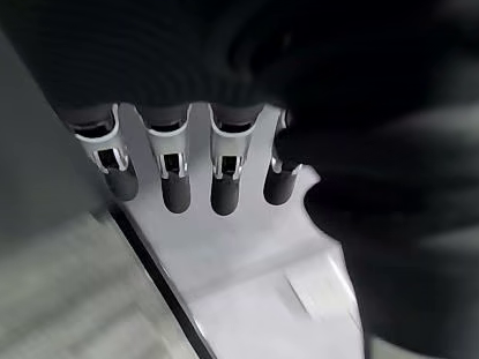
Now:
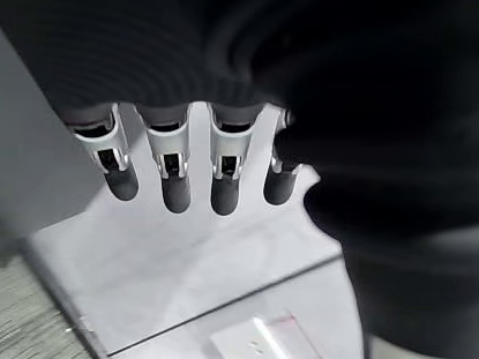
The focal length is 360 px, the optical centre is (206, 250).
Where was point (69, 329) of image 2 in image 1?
[149, 276]
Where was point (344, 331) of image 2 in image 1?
hidden
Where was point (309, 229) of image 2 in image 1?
hidden
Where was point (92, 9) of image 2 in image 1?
on the gripper
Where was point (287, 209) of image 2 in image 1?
hidden
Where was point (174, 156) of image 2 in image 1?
on the gripper
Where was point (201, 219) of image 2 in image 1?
hidden
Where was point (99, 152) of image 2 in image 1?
on the gripper
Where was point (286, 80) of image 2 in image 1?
on the gripper
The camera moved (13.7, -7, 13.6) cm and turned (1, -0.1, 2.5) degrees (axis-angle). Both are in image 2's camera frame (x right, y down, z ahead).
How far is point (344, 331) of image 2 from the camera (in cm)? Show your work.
Match in image 1: hidden, so can't triangulate
Estimated depth ≈ 39.3 cm
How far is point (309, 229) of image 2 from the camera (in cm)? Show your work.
Match in image 1: hidden, so can't triangulate
Estimated depth ≈ 36.5 cm
